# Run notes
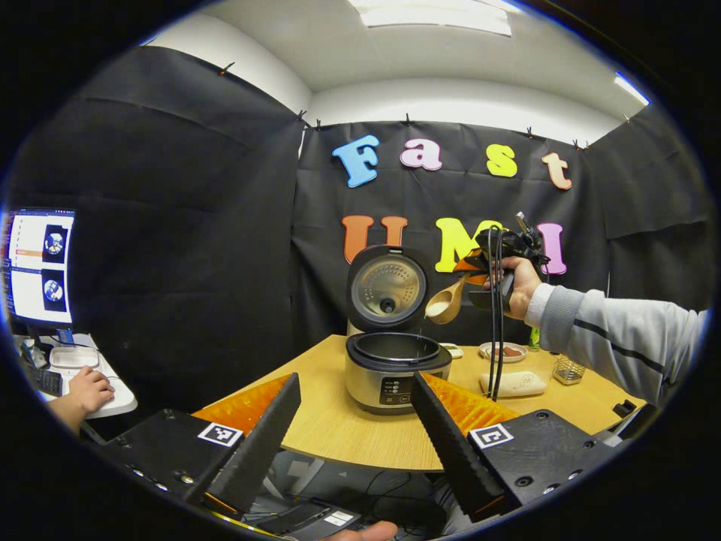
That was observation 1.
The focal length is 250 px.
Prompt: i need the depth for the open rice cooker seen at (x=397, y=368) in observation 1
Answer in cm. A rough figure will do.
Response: That's 41 cm.

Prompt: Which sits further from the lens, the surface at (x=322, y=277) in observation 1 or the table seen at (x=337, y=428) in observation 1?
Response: That's the surface at (x=322, y=277) in observation 1.

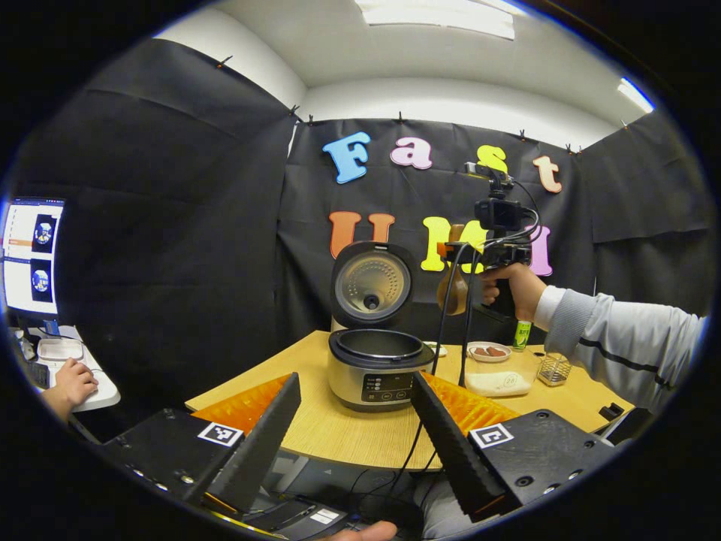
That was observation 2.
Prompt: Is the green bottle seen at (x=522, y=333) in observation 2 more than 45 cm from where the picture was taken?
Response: yes

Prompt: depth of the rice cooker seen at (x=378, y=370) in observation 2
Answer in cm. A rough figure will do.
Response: I'd say 40 cm.

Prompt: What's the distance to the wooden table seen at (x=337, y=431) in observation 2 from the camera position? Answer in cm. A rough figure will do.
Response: Roughly 34 cm from the viewpoint.

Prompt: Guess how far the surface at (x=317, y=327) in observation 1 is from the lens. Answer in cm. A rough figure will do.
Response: Roughly 114 cm from the viewpoint.

